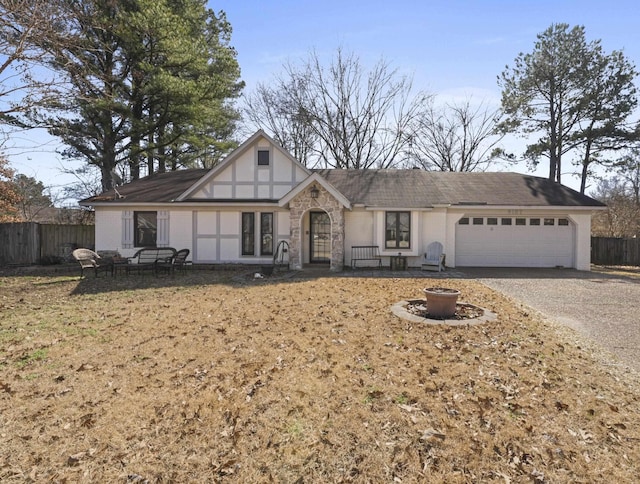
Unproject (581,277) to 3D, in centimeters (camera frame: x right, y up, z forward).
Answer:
(963, -131, 1309)

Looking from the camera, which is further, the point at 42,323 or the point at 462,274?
the point at 462,274

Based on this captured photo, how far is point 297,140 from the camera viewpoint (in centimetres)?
2831

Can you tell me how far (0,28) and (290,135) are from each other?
68.5 ft

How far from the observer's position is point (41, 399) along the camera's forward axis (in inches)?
148

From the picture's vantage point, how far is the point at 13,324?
656cm

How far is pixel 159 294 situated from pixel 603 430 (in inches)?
366

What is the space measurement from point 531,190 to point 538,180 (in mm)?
1889

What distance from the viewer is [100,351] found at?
16.9 ft

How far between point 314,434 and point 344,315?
13.3ft

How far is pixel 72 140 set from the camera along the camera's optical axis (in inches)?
765

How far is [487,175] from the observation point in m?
18.5

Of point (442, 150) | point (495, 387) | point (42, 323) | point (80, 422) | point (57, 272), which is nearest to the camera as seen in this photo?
point (80, 422)

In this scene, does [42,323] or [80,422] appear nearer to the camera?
[80,422]

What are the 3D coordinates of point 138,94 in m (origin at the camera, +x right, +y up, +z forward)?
(-9.90, 8.05, 19.38)

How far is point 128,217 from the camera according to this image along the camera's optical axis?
601 inches

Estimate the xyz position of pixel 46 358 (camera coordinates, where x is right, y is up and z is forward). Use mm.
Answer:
(-3757, -1600, 4879)

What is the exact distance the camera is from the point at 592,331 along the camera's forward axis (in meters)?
6.24

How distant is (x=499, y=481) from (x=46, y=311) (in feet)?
28.7

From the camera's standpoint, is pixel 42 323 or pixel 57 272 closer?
pixel 42 323

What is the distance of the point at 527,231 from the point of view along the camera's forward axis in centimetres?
1575

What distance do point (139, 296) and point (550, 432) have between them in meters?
9.04

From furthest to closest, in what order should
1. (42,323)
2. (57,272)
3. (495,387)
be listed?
1. (57,272)
2. (42,323)
3. (495,387)
